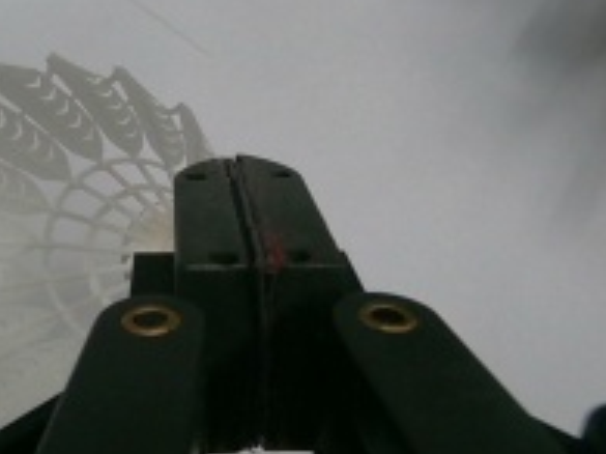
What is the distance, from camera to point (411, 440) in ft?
0.204

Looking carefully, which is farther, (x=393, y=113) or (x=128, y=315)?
(x=393, y=113)

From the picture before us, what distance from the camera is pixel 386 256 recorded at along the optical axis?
0.771ft

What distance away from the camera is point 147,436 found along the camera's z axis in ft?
0.196

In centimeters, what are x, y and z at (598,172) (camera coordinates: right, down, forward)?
(11.4, -2.1, 28.7)

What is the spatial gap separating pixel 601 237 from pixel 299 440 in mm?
217

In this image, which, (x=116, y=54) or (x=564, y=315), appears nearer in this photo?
(x=116, y=54)

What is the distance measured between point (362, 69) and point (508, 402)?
20.6 cm

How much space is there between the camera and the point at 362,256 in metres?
0.231

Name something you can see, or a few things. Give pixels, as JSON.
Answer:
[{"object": "ribbed skirt", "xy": [17, 244]}]

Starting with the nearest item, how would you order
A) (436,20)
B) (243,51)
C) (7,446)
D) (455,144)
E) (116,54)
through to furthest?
(7,446) → (116,54) → (243,51) → (455,144) → (436,20)

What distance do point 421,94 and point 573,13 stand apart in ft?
0.316

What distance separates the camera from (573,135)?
289 millimetres

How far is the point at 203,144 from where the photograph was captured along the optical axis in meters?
0.218

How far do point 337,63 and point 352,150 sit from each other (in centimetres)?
3.6

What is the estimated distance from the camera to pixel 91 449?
5.7 centimetres

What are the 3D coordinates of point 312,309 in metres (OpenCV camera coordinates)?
(0.001, 0.011, 0.092)

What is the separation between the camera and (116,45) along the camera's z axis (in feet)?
0.732
